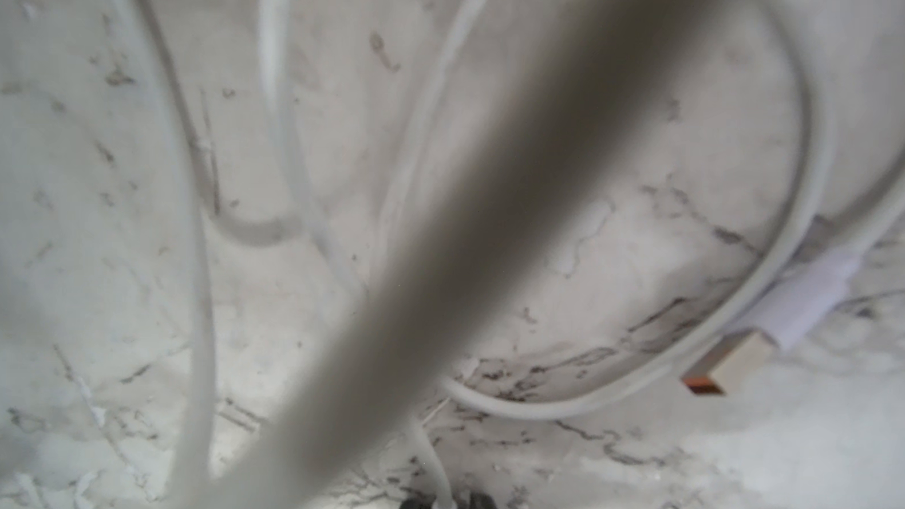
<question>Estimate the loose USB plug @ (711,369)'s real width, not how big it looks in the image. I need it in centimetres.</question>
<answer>1.2 cm.</answer>
